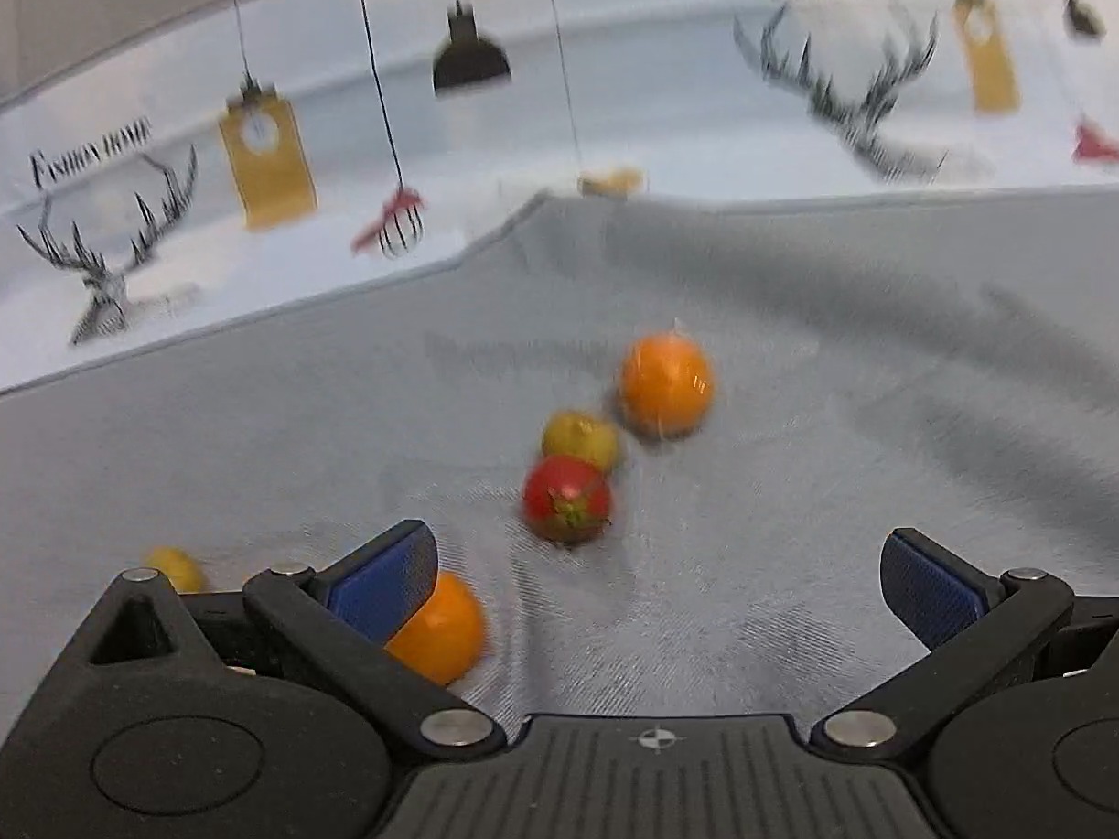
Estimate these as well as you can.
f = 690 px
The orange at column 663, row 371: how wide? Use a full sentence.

The width of the orange at column 663, row 371 is 3.5 cm.

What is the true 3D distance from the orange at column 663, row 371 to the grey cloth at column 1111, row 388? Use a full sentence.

Measured point to point, the orange at column 663, row 371 and the grey cloth at column 1111, row 388 are 17.0 cm apart.

